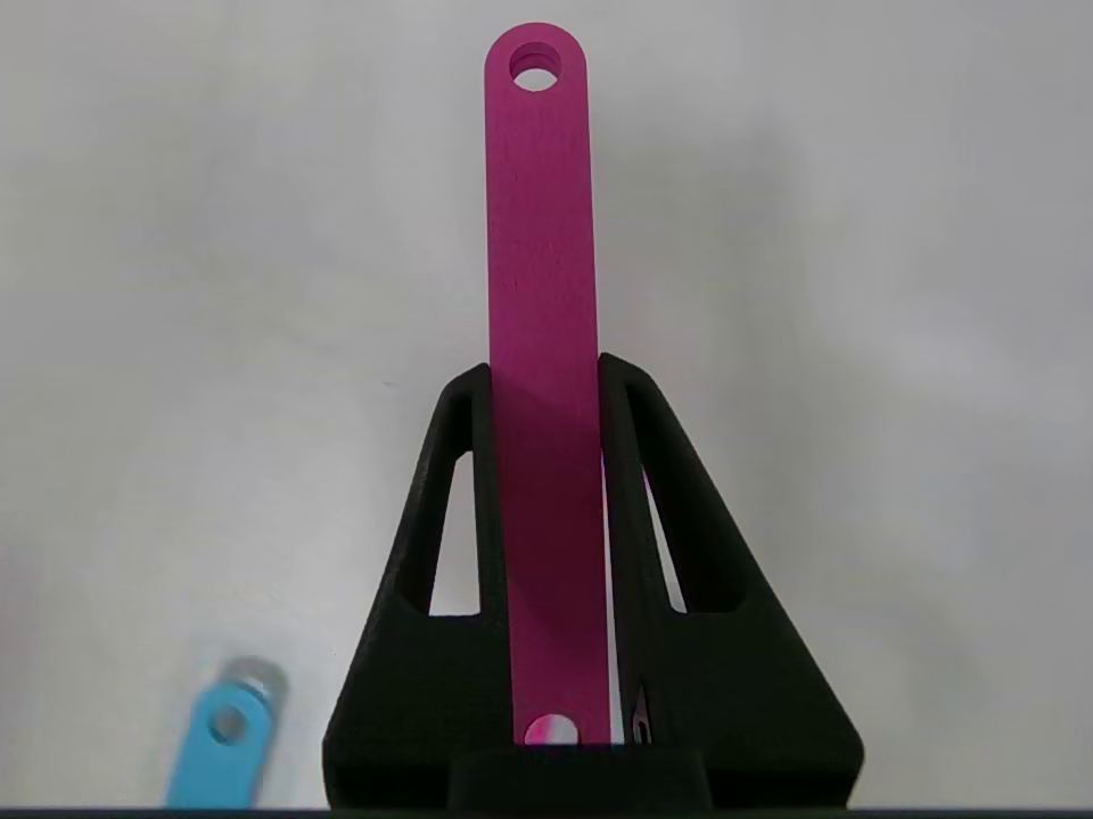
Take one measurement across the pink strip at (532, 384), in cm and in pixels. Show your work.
Actual size ≈ 1.7 cm
Edges: (492, 386), (596, 382)
Size in pixels = √((596 − 492)² + (386 − 382)²) = 104 px
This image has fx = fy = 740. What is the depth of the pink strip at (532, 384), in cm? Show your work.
Distance = focal length × actual size / size in pixels = 740 × 1.7 / 104 = 12.1 cm
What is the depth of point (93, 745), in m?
0.19
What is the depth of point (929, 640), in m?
0.19
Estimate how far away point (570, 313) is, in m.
0.12
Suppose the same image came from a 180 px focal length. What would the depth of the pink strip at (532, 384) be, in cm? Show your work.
Distance = focal length × actual size / size in pixels = 180 × 1.7 / 104 = 2.9 cm
